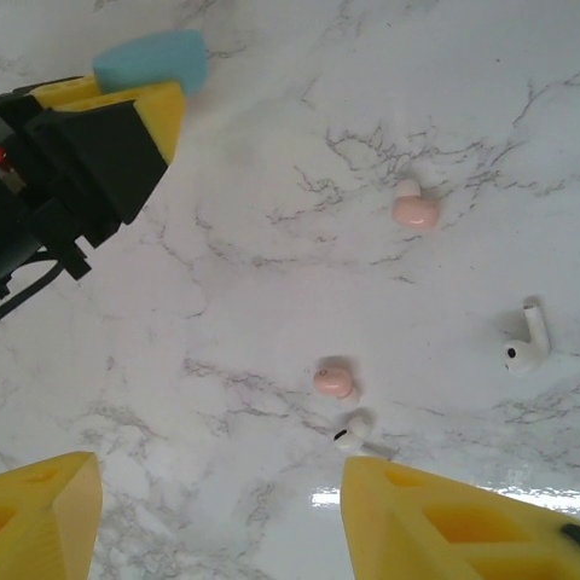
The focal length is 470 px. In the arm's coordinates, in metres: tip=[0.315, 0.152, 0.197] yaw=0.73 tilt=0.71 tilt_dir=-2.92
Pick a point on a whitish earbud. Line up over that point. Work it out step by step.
Whitish earbud: pixel (523, 357)
Going straight down, the gripper lands at: (439, 320)
Error right in the image ≈ 0.039 m
Error up in the image ≈ -0.009 m
Image right, in the arm's axes = (cos(yaw), sin(yaw)) = (cos(0.73), sin(0.73)) = (0.745, 0.667)
Image up, in the arm's axes = (-sin(yaw), cos(yaw)) = (-0.667, 0.745)
Move = error right × image right + error up × image up = 0.039 × (0.745, 0.667) + (-0.009) × (-0.667, 0.745) = (0.035, 0.019) m
Goal = tip + move = (0.315, 0.152) + (0.035, 0.019) = (0.350, 0.171) m
Distance to move = √(0.035² + 0.019²) = 0.040 m
Lined up to begin with (within 0.02 m)? 0.040 ≥ 0.02, so no
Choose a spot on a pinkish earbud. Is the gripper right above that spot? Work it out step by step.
Pinkish earbud: pixel (416, 212)
Going straight down, the gripper lands at: (439, 320)
Error right in the image ≈ -0.009 m
Error up in the image ≈ 0.054 m
Image right, in the arm's axes = (cos(yaw), sin(yaw)) = (cos(0.73), sin(0.73)) = (0.745, 0.667)
Image up, in the arm's axes = (-sin(yaw), cos(yaw)) = (-0.667, 0.745)
Move = error right × image right + error up × image up = -0.009 × (0.745, 0.667) + 0.054 × (-0.667, 0.745) = (-0.043, 0.034) m
Goal = tip + move = (0.315, 0.152) + (-0.043, 0.034) = (0.272, 0.186) m
Distance to move = √((-0.043)² + 0.034²) = 0.055 m
Lined up (within 0.02 m)? 0.055 ≥ 0.02, so no
